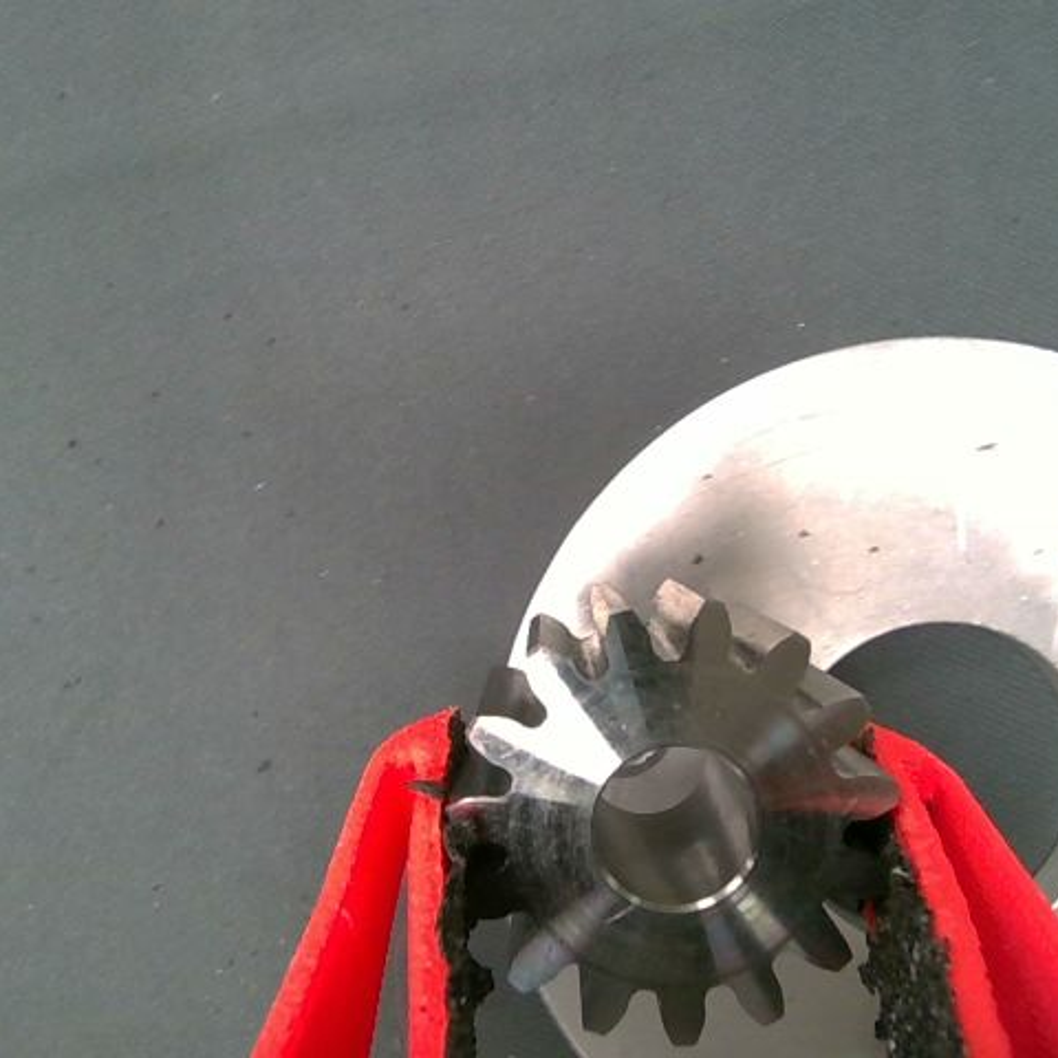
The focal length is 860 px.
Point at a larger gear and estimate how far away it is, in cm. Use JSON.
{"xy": [668, 710], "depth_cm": 7.7}
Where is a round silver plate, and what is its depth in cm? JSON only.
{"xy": [873, 490], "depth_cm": 13.2}
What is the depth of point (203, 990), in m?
0.14
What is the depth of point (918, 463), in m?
0.13
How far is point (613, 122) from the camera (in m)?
0.14
